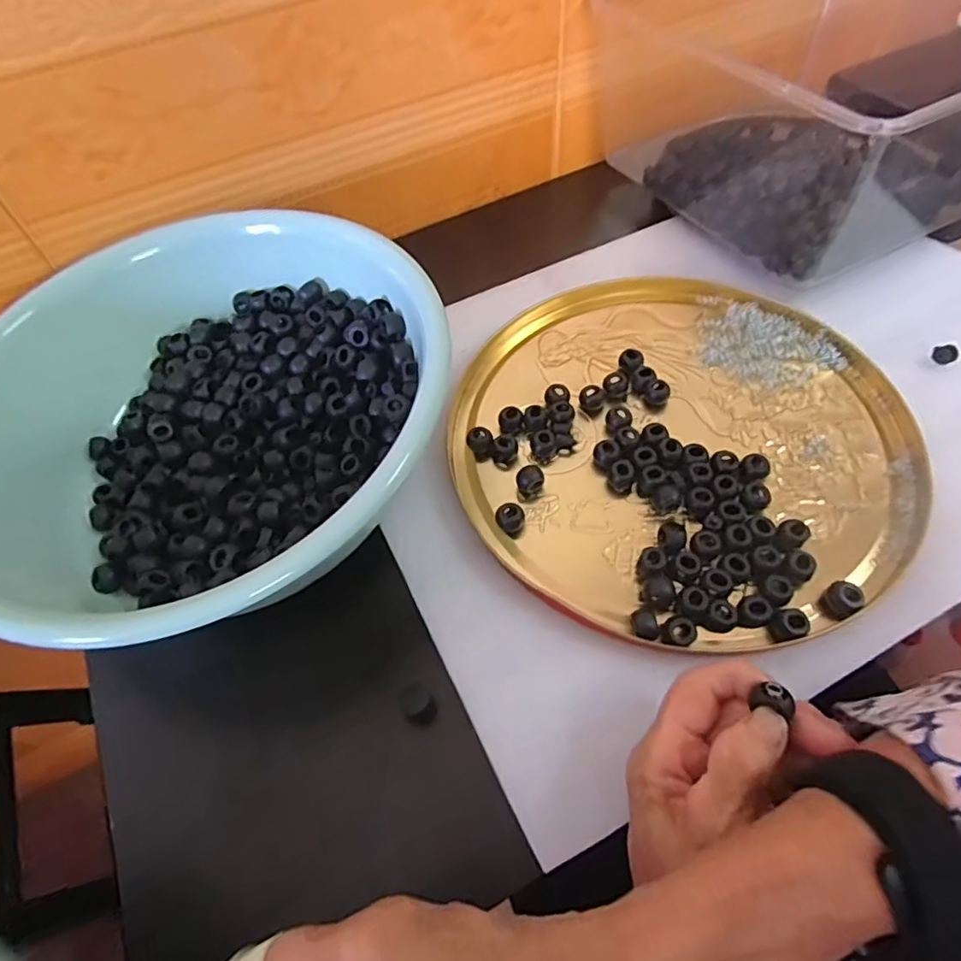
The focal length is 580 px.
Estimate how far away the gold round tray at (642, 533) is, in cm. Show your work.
Edges: (448, 464), (930, 464)
True span ~ 31.6 cm
Span in the image = 930 - 448 = 482 px
Depth = focal length * true span / span in the image = 580 * 31.6 / 482 = 38.0 cm
